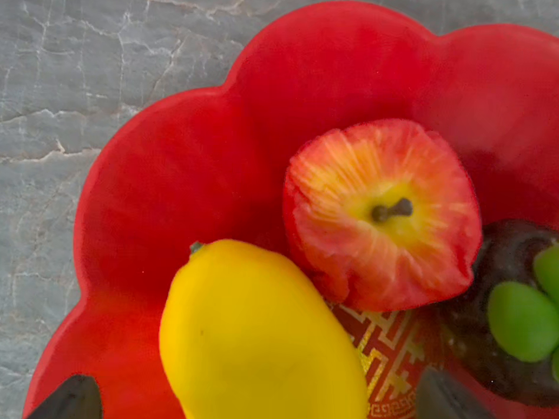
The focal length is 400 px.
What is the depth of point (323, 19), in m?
0.159
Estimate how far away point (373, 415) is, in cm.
17.0
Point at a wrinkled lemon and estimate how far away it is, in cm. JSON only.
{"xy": [259, 358], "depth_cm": 12.3}
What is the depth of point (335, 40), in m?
0.161
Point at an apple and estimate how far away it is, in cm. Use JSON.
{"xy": [381, 204], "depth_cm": 12.4}
